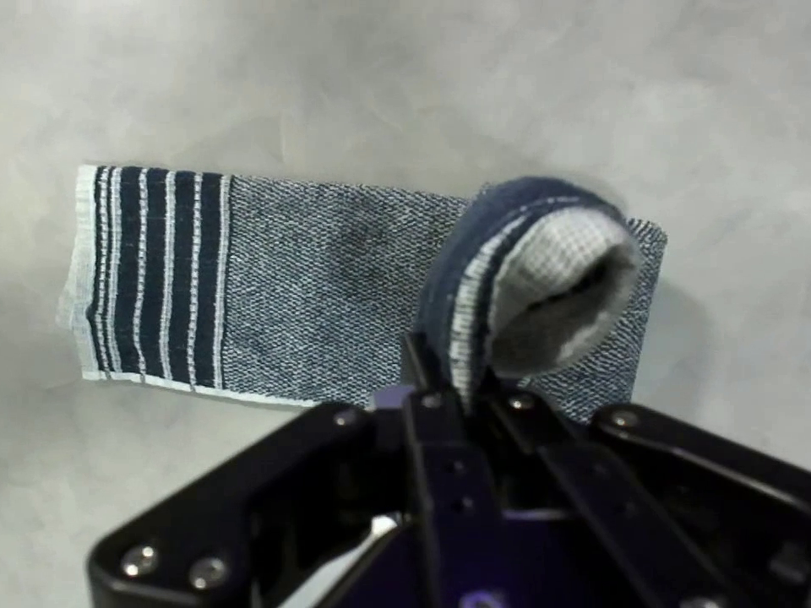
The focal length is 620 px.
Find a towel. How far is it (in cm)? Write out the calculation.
Location: (323, 288)
Opposite edges: (69, 272), (649, 305)
Size in pixels = sqrt((649 - 69)**2 + (305 - 272)**2) = 581 px
Physical size ~ 39.4 cm
Depth = focal length * physical size / size in pixels = 620 * 39.4 / 581 = 42.0 cm
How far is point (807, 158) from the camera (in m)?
0.368
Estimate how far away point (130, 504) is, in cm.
47.4
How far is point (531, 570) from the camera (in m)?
0.084
